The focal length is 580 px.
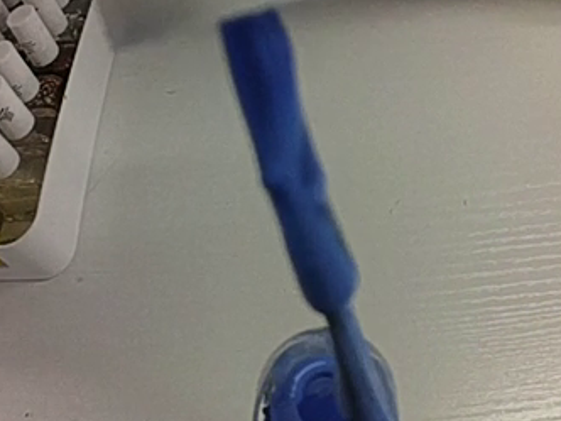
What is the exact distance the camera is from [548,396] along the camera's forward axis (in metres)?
0.20

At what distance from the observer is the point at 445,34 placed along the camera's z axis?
292mm

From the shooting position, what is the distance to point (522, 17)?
0.29 meters

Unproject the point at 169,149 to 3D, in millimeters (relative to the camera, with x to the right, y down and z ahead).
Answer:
(-55, -30, 283)

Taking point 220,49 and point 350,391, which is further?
point 220,49

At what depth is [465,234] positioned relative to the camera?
9.38 inches

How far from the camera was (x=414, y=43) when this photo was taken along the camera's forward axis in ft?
0.96

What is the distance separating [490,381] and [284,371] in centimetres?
15.4

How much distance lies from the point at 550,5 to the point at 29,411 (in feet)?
1.13

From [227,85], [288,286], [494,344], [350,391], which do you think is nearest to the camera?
[350,391]

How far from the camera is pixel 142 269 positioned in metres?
0.26

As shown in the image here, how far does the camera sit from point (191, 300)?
24.5cm

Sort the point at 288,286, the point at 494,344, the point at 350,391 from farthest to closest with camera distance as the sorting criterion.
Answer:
the point at 288,286, the point at 494,344, the point at 350,391

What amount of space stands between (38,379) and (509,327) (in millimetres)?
204

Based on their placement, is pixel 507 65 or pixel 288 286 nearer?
pixel 288 286

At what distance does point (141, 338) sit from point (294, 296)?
2.71 inches

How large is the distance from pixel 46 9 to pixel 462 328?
249 mm

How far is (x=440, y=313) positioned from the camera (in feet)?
0.74

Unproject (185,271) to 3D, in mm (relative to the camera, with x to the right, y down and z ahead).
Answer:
(-42, 27, 251)

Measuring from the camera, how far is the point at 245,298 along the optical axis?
9.49 inches

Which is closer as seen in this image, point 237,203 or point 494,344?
point 494,344

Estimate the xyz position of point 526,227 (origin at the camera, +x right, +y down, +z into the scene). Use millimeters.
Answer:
(106, 8, 235)

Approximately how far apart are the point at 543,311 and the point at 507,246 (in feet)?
0.11
